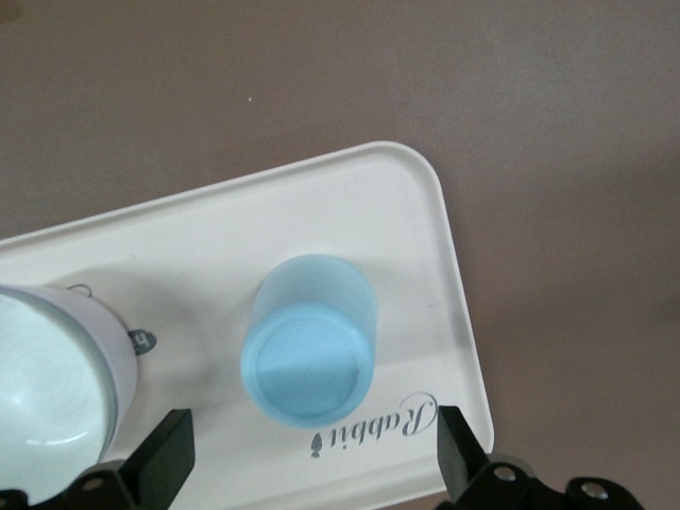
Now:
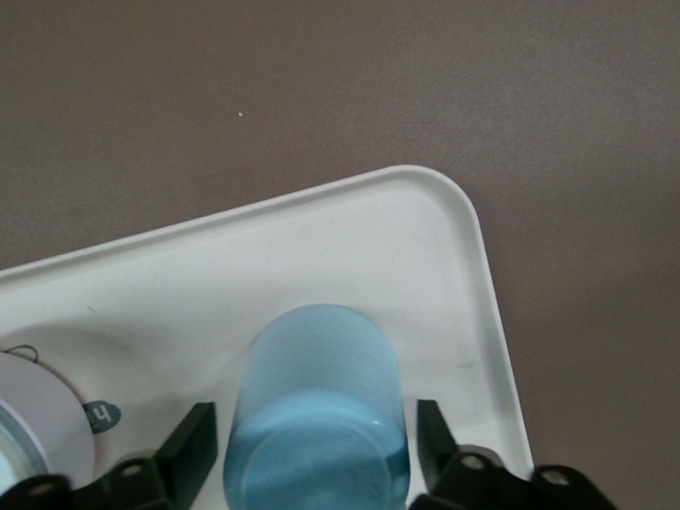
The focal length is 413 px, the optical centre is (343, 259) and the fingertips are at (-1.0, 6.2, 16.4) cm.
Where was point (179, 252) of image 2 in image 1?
[201, 211]
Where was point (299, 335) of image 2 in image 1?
[296, 273]
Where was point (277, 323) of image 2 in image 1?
[280, 267]
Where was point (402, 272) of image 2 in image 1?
[380, 229]
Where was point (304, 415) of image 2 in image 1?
[299, 318]
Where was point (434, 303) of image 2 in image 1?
[406, 254]
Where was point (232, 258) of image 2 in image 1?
[243, 216]
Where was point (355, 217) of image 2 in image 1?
[342, 183]
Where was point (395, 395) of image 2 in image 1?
[368, 317]
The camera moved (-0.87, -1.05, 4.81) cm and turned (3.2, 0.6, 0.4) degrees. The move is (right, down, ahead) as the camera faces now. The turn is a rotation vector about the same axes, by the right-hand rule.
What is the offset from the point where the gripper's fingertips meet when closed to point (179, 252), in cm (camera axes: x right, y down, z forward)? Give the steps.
In image 1: (201, 211)
Lens distortion: small
Corrected for the turn = (201, 211) rotated by (-3.2, -0.6, -0.4) degrees = (197, 235)
Shift in x = 197 - 179 = 18 px
Pixels from centre = 197 - 343 = -146 px
Depth = (focal length × move right - pixels from centre × move ahead) / shift = (413 × (-0.87) - (-146) × 4.81) / 18 = (-359.31 - (-702.26)) / 18 = 342.95 / 18 = 19.1 cm
Right of the camera = (x - centre x) × depth / focal length = (179 - 343) × 19.1 / 413 = -7.6 cm
Down from the camera = (y - centre y) × depth / focal length = (252 - 259) × 19.1 / 413 = -0.3 cm
From the fingertips = (right, down, depth) - fingertips = (-7.6, -0.3, 19.1) - (-1.0, 6.2, 16.4) = (-6.6, -6.5, 2.7) cm
Between the fingers? no
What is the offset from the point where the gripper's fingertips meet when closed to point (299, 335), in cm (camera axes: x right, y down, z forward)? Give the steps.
In image 1: (296, 273)
Lens distortion: small
Corrected for the turn = (296, 273) rotated by (-3.2, -0.6, -0.4) degrees = (292, 297)
Shift in y = 297 - 335 = -38 px
Pixels from centre = 297 - 259 = 38 px
Depth = (focal length × move down - pixels from centre × move ahead) / shift = (413 × (-1.05) - 38 × 4.81) / (-38) = (-433.65 - 182.78) / (-38) = -616.43 / (-38) = 16.2 cm
Right of the camera = (x - centre x) × depth / focal length = (299 - 343) × 16.2 / 413 = -1.7 cm
Down from the camera = (y - centre y) × depth / focal length = (335 - 259) × 16.2 / 413 = 3.0 cm
From the fingertips = (right, down, depth) - fingertips = (-1.7, 3.0, 16.2) - (-1.0, 6.2, 16.4) = (-0.7, -3.2, -0.2) cm
Between the fingers? no
